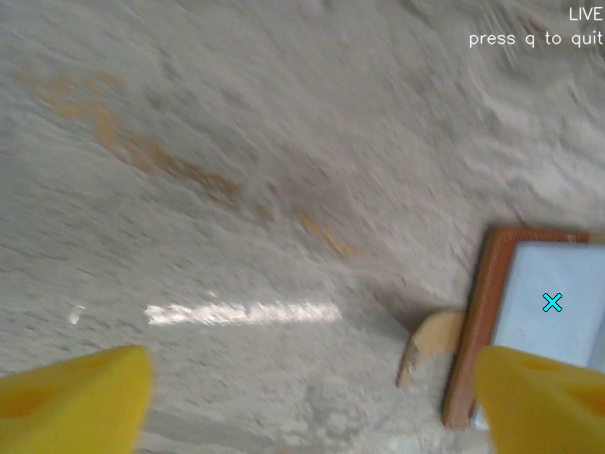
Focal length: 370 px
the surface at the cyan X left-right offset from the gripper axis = Right by 11.4 cm.
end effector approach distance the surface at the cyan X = 7.4 cm.
